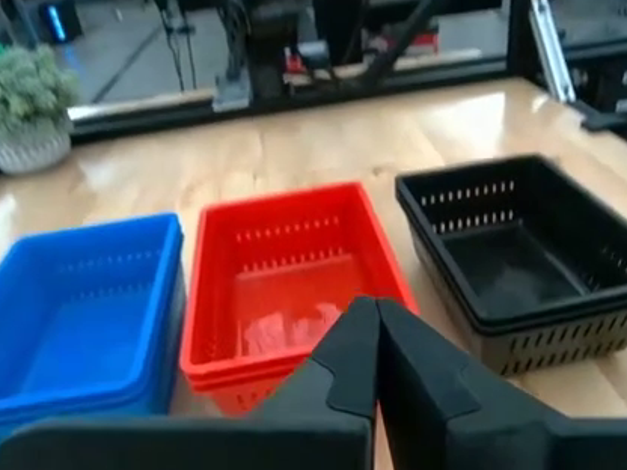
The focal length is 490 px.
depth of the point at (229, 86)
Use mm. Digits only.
735
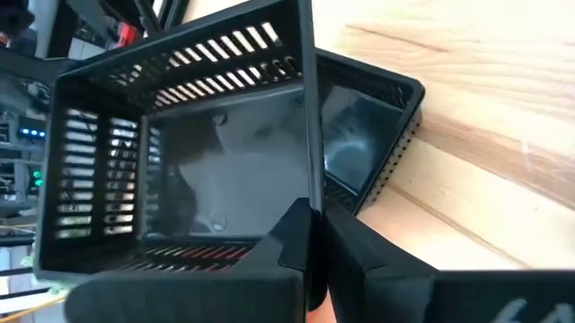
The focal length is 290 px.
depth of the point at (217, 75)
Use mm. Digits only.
165
